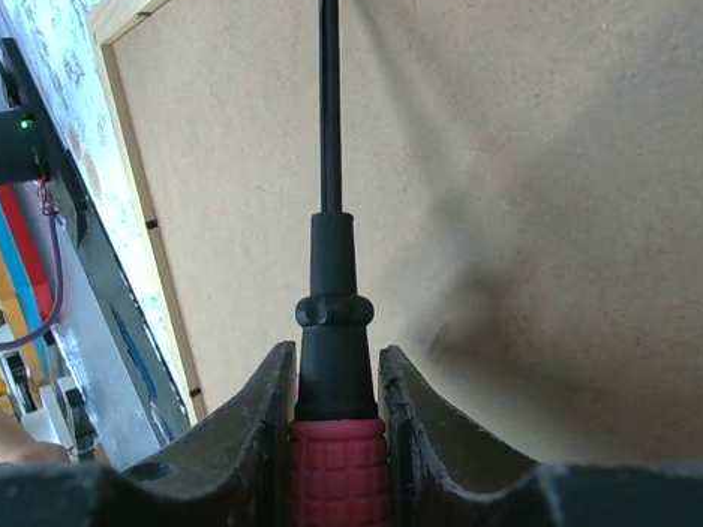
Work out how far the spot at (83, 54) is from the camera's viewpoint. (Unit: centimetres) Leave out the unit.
36.4
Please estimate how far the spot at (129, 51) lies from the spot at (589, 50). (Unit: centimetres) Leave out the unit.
23.3
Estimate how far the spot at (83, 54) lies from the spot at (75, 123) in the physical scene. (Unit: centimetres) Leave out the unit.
8.5
